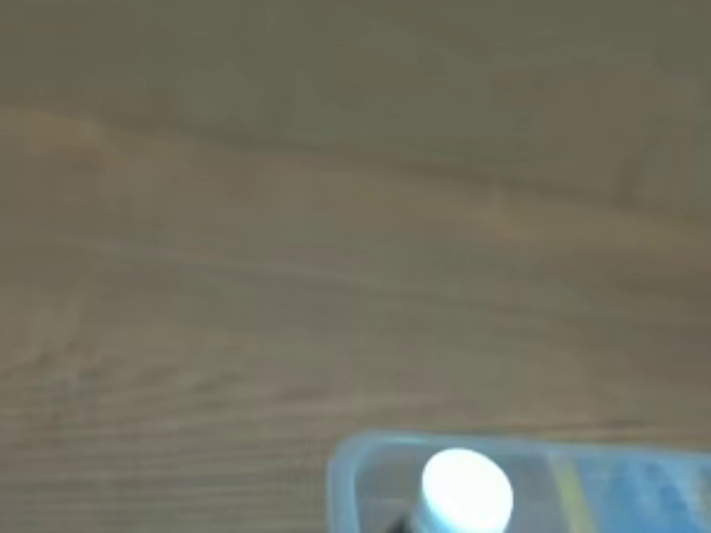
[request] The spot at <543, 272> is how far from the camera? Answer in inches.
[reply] I'd estimate 22.6 in.
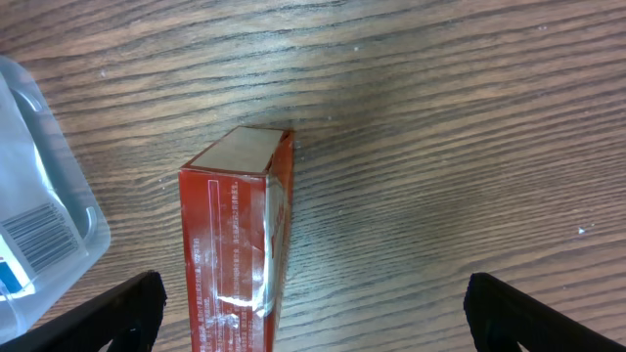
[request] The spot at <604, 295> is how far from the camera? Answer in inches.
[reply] I'd estimate 7.7 in.
